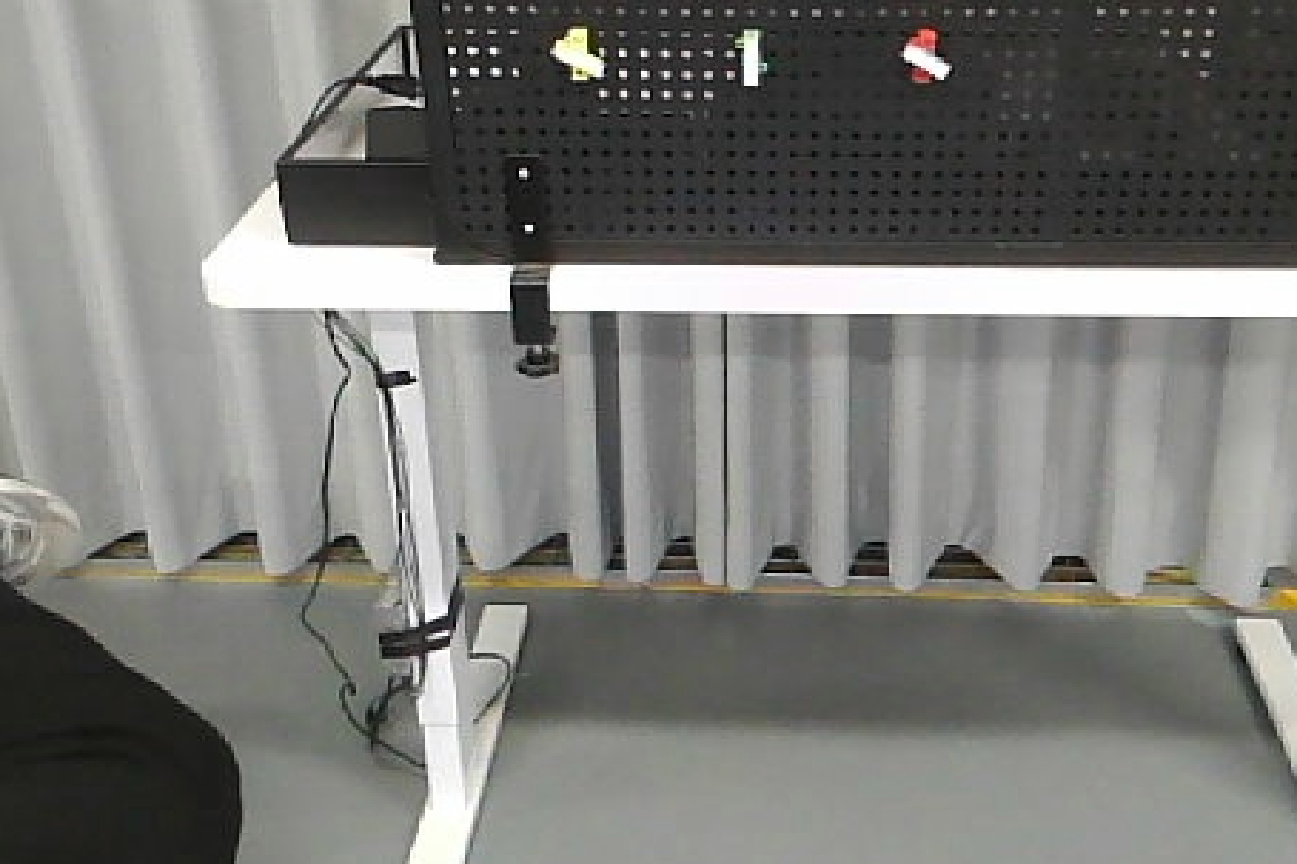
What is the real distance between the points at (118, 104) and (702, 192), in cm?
111.5
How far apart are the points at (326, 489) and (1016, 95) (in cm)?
140.4
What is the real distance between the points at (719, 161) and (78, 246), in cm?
131.2
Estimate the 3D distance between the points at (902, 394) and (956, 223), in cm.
85.7
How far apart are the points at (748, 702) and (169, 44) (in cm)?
116.3
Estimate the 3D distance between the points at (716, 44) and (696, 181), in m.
0.111
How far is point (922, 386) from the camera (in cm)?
189.0
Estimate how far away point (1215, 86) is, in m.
1.043
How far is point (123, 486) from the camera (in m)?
2.137
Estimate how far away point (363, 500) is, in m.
2.063
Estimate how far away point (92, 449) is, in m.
2.050
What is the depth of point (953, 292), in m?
1.083
